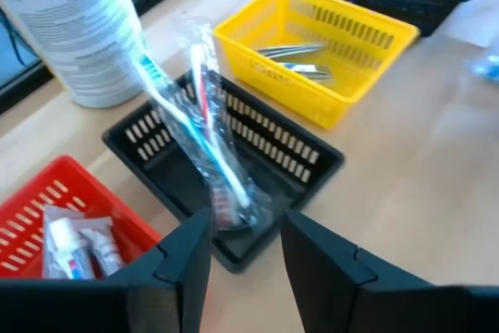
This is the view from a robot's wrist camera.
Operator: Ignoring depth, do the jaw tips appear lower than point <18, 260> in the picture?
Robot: no
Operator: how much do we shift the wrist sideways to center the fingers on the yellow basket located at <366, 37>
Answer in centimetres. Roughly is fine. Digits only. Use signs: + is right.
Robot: 13
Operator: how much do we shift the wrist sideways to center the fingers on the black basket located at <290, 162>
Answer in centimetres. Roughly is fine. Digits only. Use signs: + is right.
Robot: 5
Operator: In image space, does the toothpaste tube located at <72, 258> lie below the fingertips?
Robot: yes
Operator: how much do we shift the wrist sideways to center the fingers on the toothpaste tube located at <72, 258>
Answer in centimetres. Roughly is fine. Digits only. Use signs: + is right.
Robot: -11
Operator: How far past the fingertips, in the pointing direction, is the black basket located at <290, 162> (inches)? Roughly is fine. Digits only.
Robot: 6
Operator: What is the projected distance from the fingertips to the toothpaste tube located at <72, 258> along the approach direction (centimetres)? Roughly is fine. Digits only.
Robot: 7
